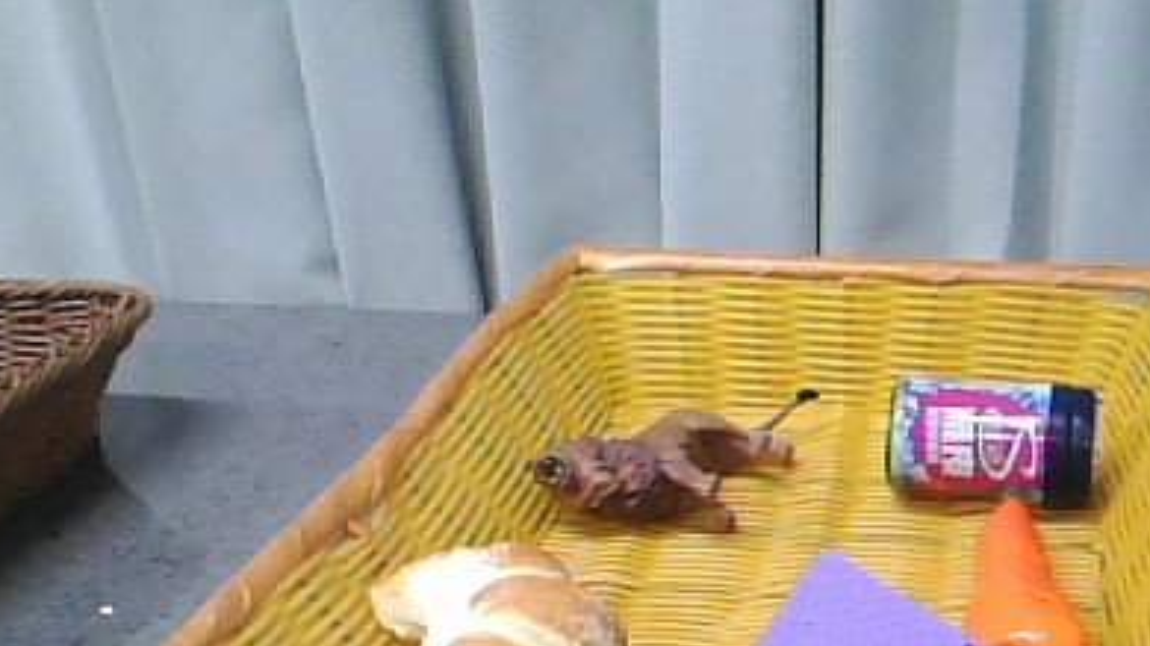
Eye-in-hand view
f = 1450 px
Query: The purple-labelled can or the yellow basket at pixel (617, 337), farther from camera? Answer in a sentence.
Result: Depth comparison of the purple-labelled can and the yellow basket at pixel (617, 337): the farther is the yellow basket.
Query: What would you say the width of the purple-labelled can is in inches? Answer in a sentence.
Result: The estimated width of the purple-labelled can is 1.8 inches.
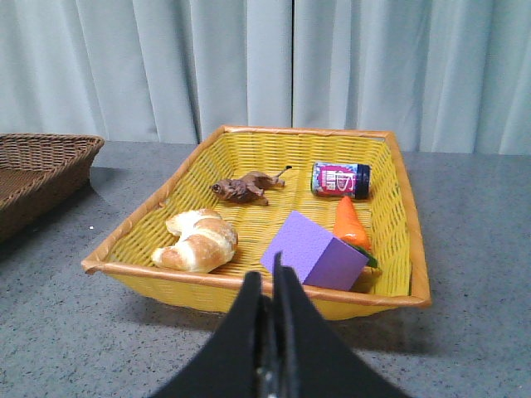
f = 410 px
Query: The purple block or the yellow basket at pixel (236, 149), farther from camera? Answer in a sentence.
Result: Depth comparison of the purple block and the yellow basket at pixel (236, 149): the farther is the yellow basket.
